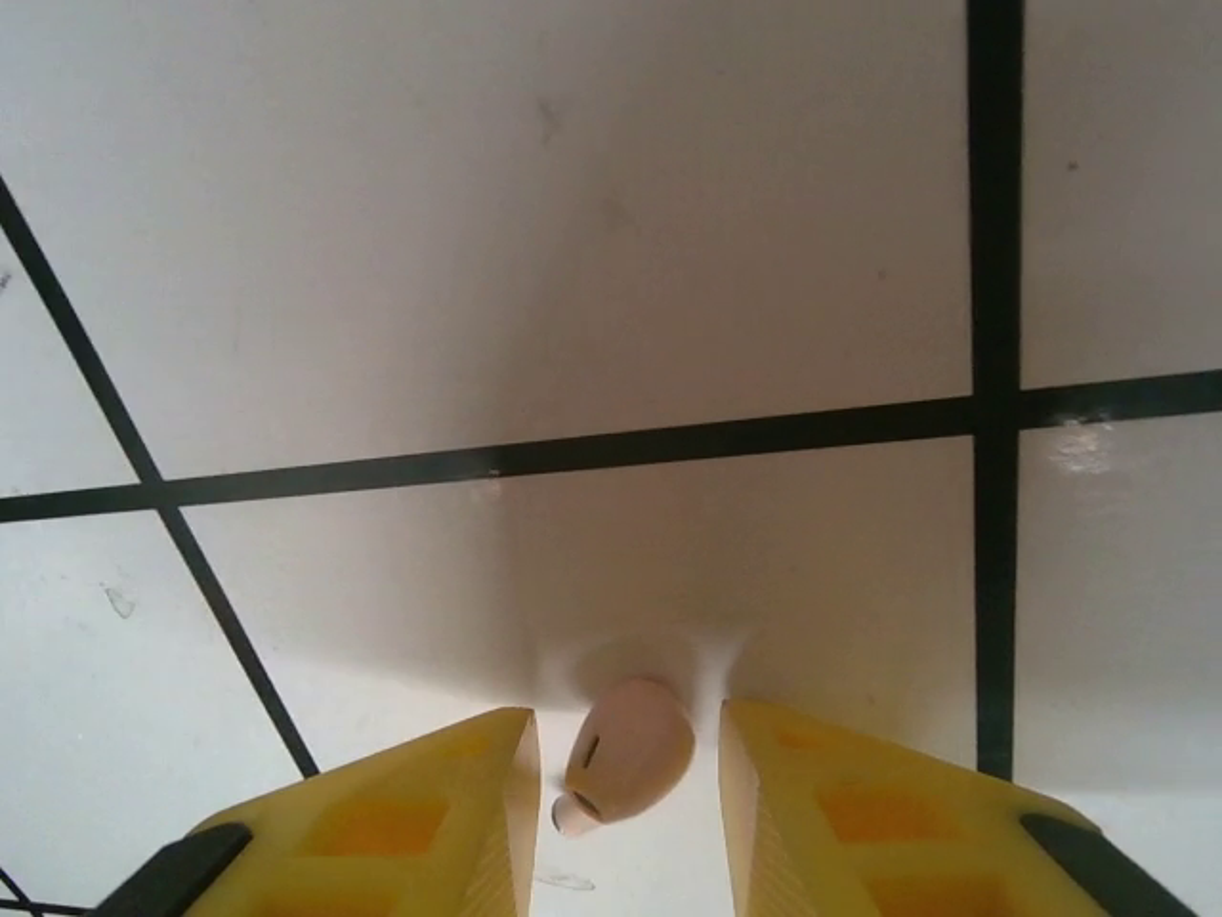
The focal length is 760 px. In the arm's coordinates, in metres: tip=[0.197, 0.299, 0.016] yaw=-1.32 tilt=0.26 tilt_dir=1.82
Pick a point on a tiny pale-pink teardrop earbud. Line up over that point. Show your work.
Tiny pale-pink teardrop earbud: at (634, 744)
Spot straight below the gripper: (627, 745)
Error right in the picture ≈ 0.002 m
Error up in the picture ≈ 0.003 m
Picture right, in the arm's axes = (cos(yaw), sin(yaw)) = (cos(-1.32), sin(-1.32)) = (0.248, -0.969)
Picture up, in the arm's axes = (-sin(yaw), cos(yaw)) = (0.969, 0.248)
Move = error right × picture right + error up × picture up = 0.002 × (0.248, -0.969) + 0.003 × (0.969, 0.248) = (0.003, -0.001) m
Goal = tip + move = (0.197, 0.299) + (0.003, -0.001) = (0.200, 0.298) m
Length of the move = √(0.003² + (-0.001)²) = 0.003 m
Lined up before the move (within 0.02 m)? 0.003 < 0.02, so yes
